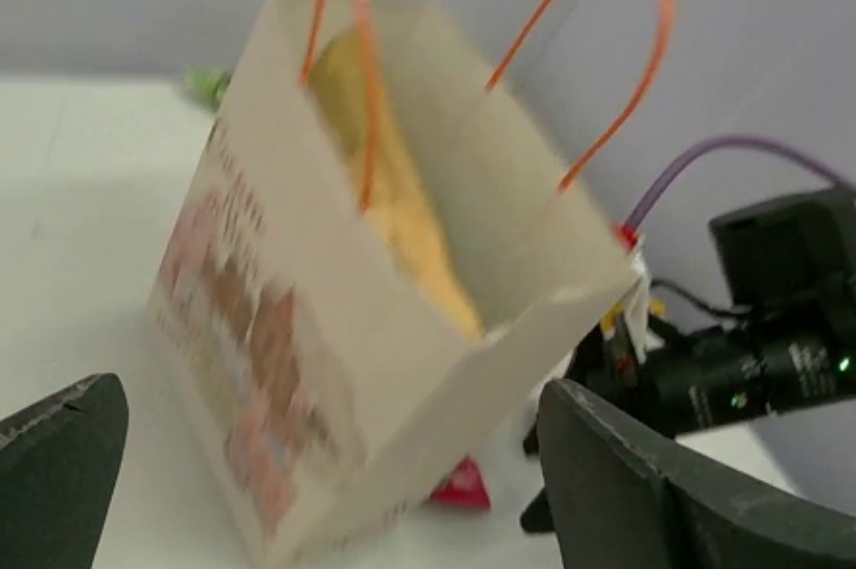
end effector advance needed to reach the red packet @ column 460, row 489: 6.3in.
fingertips to the cream paper bag @ column 333, row 396: 8.3in.
TCP lateral offset to the red packet @ column 460, row 489: Right: 3.1in.
